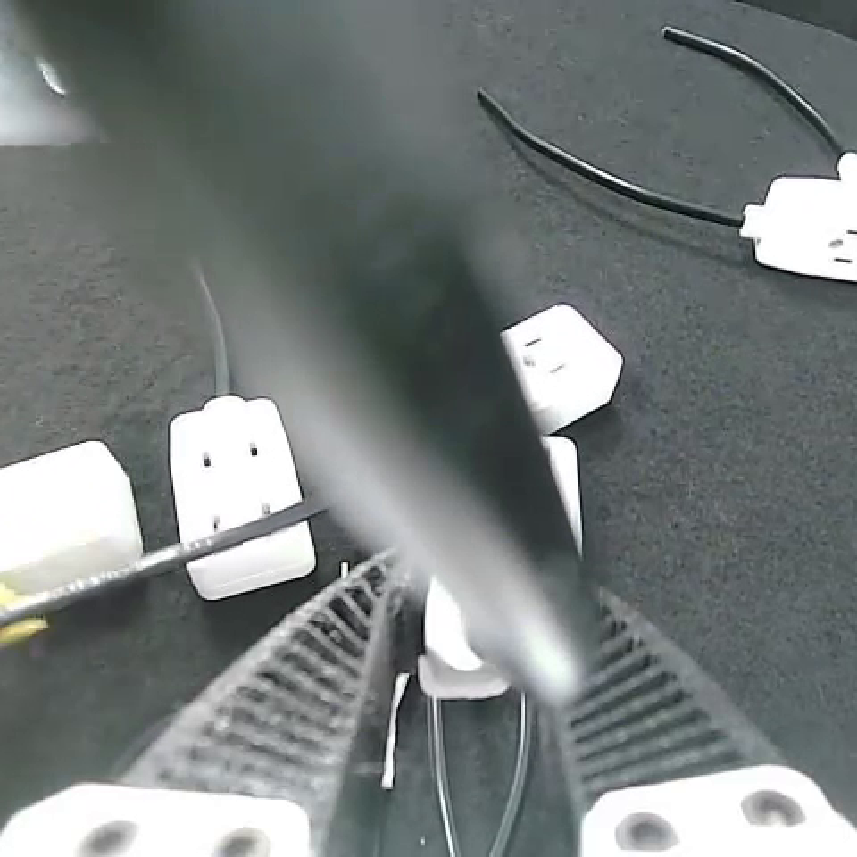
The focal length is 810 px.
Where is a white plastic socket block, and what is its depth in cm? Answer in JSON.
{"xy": [47, 522], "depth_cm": 18.5}
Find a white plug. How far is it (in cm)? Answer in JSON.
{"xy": [847, 227], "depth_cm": 26.9}
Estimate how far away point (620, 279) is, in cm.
26.4
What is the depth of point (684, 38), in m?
0.33
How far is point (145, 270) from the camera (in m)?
0.25
